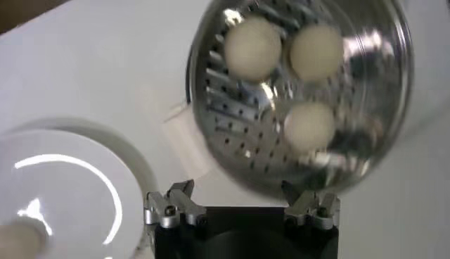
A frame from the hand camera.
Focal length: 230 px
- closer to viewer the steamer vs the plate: steamer
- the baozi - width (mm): 73
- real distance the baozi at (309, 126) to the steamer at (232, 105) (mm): 111
